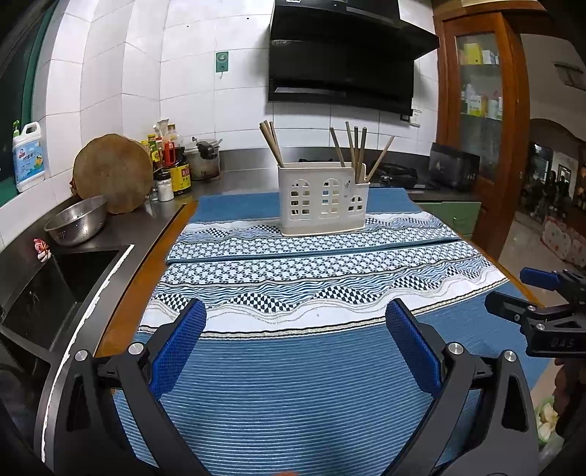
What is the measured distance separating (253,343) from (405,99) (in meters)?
1.49

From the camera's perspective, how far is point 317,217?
464 millimetres

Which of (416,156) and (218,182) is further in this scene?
(416,156)

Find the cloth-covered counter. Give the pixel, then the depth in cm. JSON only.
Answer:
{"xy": [293, 395], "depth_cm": 18.8}

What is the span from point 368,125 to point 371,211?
0.91 m

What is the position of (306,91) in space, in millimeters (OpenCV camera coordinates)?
(57, -781, 1036)

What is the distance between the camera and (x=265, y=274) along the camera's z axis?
35.7 cm

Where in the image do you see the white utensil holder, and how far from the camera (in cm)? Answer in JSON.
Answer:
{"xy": [322, 199], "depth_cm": 44.6}

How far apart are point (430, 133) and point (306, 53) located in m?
1.03

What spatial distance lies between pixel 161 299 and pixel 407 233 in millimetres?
513

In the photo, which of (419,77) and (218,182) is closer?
(218,182)

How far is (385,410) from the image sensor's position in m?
0.16

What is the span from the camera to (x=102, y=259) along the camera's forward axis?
1.322ft

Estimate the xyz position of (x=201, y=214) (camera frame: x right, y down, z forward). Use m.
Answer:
(-0.257, -0.060, 0.579)

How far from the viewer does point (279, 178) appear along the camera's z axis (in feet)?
1.40

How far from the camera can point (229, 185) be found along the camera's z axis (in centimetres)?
91.5

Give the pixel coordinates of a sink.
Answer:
(62, 278)

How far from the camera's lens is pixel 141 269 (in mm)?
370

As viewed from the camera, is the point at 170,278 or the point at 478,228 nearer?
the point at 170,278

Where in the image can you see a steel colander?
(76, 219)

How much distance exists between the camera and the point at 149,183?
2.150 ft
